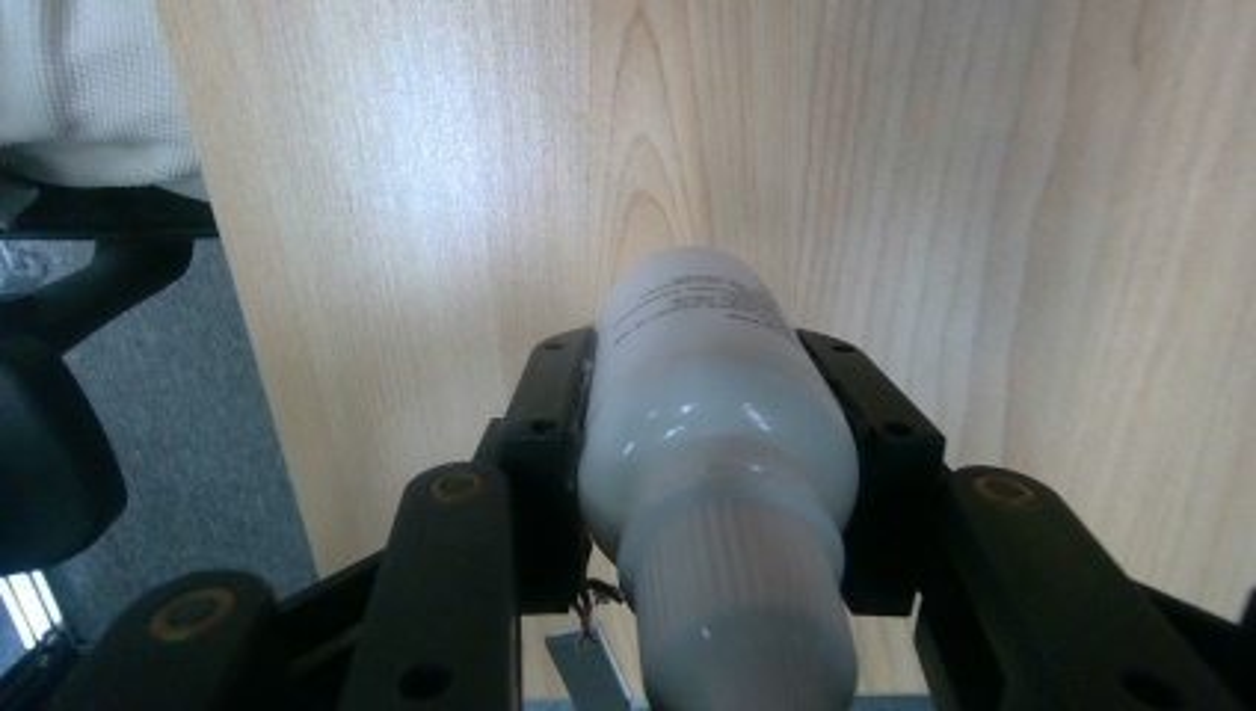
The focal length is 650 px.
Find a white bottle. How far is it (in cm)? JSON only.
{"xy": [718, 463], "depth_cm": 6.7}
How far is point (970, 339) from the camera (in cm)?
19.7
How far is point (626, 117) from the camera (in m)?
0.174
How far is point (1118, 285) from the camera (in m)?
0.189
